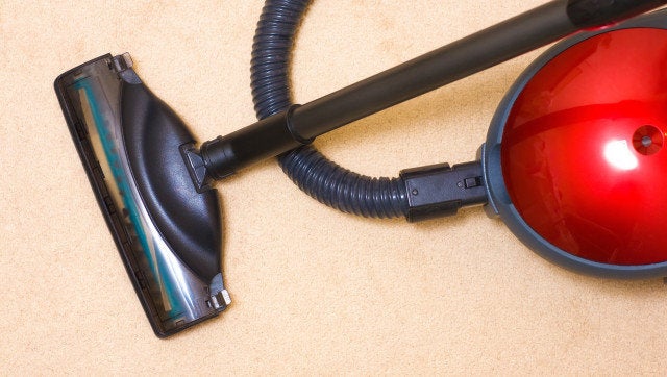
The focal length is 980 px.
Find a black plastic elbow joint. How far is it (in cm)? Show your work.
Location: (242, 148)
Edges: (189, 169), (292, 128)
Size in the image = sqrt((292 - 189)**2 + (169 - 128)**2) = 111 px
True size ~ 10.4 cm
Depth = focal length * true size / size in the image = 980 * 10.4 / 111 = 91.8 cm
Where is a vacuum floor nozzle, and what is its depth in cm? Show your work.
Location: (147, 192)
Edges: (93, 60), (199, 321)
Size in the image = sqrt((199 - 93)**2 + (321 - 60)**2) = 282 px
True size ~ 26.7 cm
Depth = focal length * true size / size in the image = 980 * 26.7 / 282 = 92.8 cm
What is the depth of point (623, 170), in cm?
84.8
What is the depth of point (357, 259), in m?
0.987
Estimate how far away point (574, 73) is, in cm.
86.8
